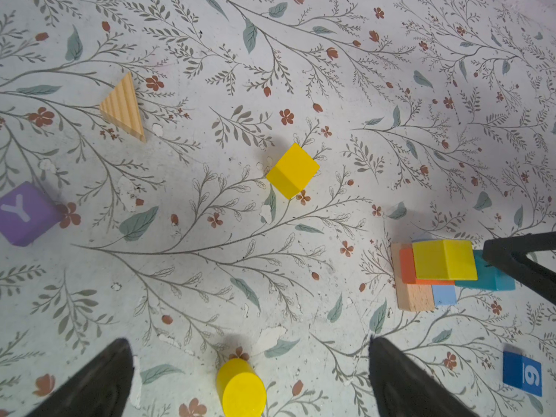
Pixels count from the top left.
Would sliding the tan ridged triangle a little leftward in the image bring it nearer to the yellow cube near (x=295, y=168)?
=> no
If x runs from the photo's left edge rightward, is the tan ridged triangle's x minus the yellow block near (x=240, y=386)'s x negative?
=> yes
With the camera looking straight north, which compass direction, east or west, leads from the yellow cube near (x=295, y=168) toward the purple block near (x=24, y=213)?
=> west
